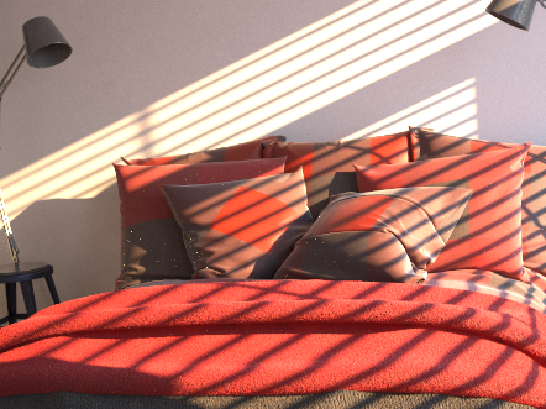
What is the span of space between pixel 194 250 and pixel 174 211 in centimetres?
21

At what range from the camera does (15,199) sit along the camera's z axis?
5.54m

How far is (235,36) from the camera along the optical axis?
5150 millimetres

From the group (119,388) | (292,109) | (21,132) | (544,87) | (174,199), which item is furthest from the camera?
(21,132)

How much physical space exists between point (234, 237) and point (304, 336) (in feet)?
4.03

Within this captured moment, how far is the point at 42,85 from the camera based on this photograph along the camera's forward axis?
542cm

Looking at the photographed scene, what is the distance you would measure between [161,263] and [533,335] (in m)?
1.95

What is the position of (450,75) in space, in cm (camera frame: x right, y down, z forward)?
(80, -58, 492)

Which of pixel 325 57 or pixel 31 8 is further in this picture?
pixel 31 8

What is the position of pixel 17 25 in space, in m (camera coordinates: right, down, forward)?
(-1.21, -0.85, 5.42)

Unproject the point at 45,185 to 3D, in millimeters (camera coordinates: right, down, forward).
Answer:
(-1106, -86, 5494)

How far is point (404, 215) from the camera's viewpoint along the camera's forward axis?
4.09 m

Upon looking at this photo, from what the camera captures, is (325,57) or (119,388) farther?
(325,57)

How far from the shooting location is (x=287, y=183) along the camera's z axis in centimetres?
460

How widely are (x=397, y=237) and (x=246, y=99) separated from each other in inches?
56.3

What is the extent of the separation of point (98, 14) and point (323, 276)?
1.97 m

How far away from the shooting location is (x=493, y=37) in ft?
15.9

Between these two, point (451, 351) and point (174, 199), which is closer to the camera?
point (451, 351)

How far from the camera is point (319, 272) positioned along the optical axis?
4078 mm

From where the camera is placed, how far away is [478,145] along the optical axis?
466 centimetres

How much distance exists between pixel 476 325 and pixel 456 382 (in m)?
0.24

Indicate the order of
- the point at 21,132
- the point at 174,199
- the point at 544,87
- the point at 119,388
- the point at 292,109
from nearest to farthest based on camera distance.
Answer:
1. the point at 119,388
2. the point at 174,199
3. the point at 544,87
4. the point at 292,109
5. the point at 21,132

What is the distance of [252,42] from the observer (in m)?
5.13
